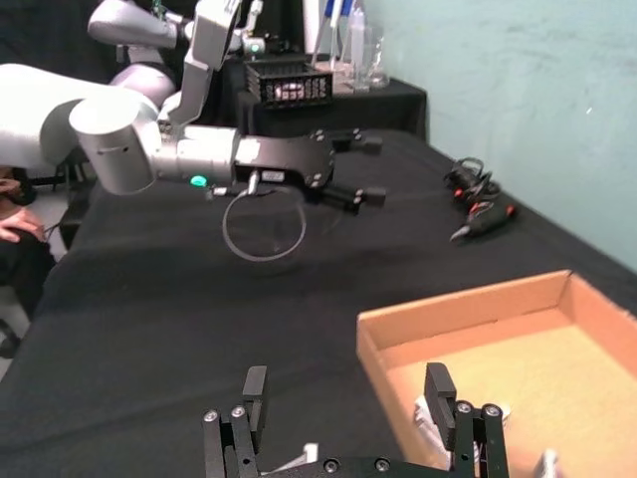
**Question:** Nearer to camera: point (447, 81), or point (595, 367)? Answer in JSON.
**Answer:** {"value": "point (595, 367)"}

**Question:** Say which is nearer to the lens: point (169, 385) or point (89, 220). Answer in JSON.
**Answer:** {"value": "point (169, 385)"}

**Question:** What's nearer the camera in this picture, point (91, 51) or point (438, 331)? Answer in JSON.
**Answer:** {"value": "point (438, 331)"}

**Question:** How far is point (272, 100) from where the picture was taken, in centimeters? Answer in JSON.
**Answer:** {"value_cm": 112.0}

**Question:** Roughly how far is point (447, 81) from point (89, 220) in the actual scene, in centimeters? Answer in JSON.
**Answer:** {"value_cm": 104.4}

